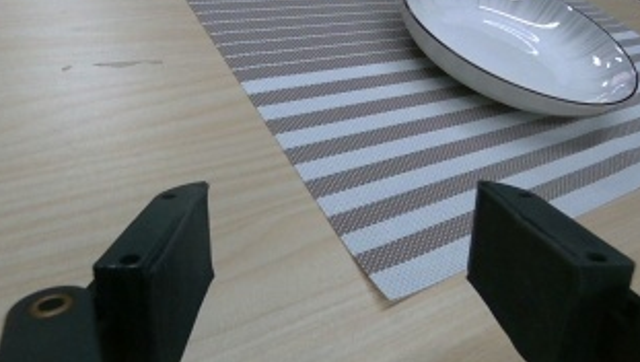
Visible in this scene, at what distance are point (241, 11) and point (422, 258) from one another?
8.46 inches

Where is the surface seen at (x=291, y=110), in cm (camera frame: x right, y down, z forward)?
(-1.7, -4.0, 25.4)

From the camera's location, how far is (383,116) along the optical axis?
0.891 ft

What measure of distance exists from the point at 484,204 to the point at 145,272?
0.230ft

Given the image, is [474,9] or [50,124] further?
[474,9]

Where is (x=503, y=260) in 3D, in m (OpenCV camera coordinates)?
(0.037, 0.016, 0.090)

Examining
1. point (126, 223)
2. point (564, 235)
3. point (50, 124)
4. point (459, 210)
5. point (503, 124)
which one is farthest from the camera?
point (503, 124)

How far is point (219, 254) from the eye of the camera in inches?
7.19

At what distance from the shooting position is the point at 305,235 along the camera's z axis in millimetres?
199

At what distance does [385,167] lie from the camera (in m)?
0.242

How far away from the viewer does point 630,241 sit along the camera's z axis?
0.252 meters

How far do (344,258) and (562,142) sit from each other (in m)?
0.194

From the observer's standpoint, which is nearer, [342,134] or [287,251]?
[287,251]

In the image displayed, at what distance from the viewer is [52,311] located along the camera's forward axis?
0.063 meters

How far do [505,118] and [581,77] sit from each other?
0.101 m

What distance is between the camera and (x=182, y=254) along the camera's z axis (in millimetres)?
81

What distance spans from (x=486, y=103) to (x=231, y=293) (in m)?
0.225

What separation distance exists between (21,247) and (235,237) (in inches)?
3.16

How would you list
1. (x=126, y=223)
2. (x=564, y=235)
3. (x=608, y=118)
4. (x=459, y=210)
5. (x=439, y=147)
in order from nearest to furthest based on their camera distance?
1. (x=564, y=235)
2. (x=126, y=223)
3. (x=459, y=210)
4. (x=439, y=147)
5. (x=608, y=118)

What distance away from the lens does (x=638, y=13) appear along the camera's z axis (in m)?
0.529

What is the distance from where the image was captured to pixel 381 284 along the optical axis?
19.0 cm

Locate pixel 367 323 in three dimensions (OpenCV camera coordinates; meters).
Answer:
(0.019, 0.057, 0.179)
